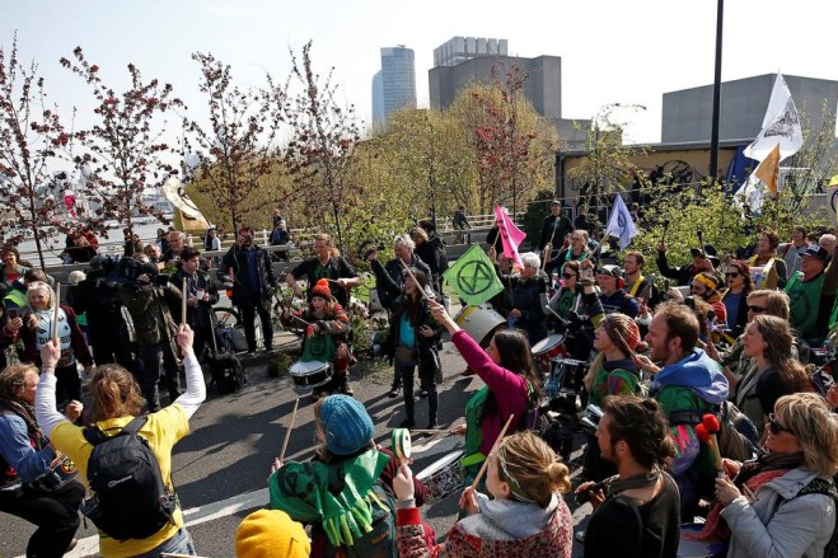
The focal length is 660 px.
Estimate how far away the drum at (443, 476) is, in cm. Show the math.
Opposite edges: (416, 477), (462, 453)
True size ~ 29.9 cm
Size in pixels = sqrt((462 - 416)**2 + (477 - 453)**2) = 52 px
Depth = focal length * true size / size in pixels = 660 * 29.9 / 52 = 379.5 cm
